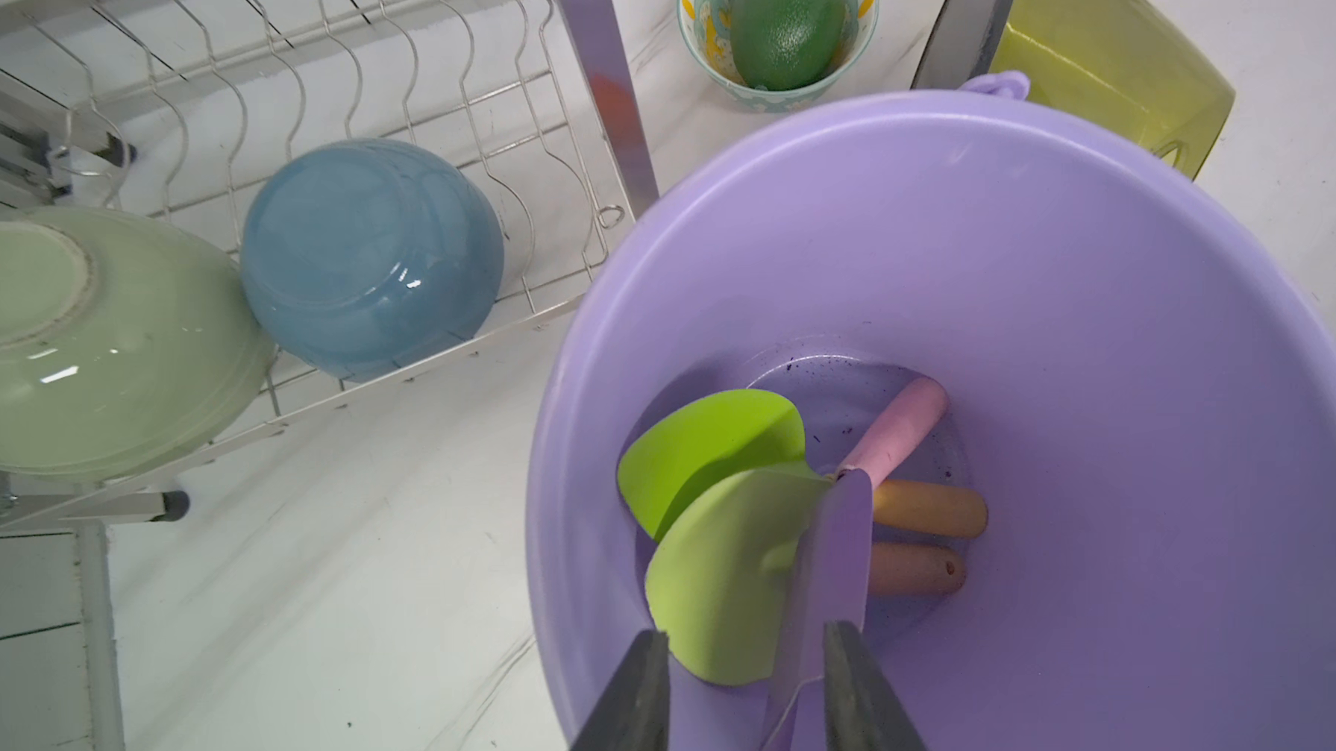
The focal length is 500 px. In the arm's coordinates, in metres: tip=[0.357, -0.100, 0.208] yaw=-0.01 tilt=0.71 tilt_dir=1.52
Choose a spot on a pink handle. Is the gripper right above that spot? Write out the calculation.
Pink handle: pixel (914, 413)
Going straight down, the gripper lands at: (721, 578)
Offset right in the image ≈ 0.093 m
Offset up in the image ≈ 0.061 m
Image right, in the arm's axes = (cos(yaw), sin(yaw)) = (cos(-0.01), sin(-0.01)) = (1.000, -0.010)
Image up, in the arm's axes = (-sin(yaw), cos(yaw)) = (0.010, 1.000)
Move = offset right × image right + offset up × image up = 0.093 × (1.000, -0.010) + 0.061 × (0.010, 1.000) = (0.094, 0.060) m
Target = tip + move = (0.357, -0.100) + (0.094, 0.060) = (0.451, -0.040) m
Distance to move = √(0.094² + 0.060²) = 0.112 m
Lined up (within 0.02 m)? 0.112 ≥ 0.02, so no
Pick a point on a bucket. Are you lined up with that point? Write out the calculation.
Bucket: pixel (1162, 649)
Going straight down, the gripper lands at: (721, 578)
Offset right in the image ≈ 0.132 m
Offset up in the image ≈ -0.018 m
Image right, in the arm's axes = (cos(yaw), sin(yaw)) = (cos(-0.01), sin(-0.01)) = (1.000, -0.010)
Image up, in the arm's axes = (-sin(yaw), cos(yaw)) = (0.010, 1.000)
Move = offset right × image right + offset up × image up = 0.132 × (1.000, -0.010) + (-0.018) × (0.010, 1.000) = (0.132, -0.019) m
Target = tip + move = (0.357, -0.100) + (0.132, -0.019) = (0.489, -0.119) m
Distance to move = √(0.132² + (-0.019)²) = 0.133 m
Lined up (within 0.02 m)? 0.133 ≥ 0.02, so no
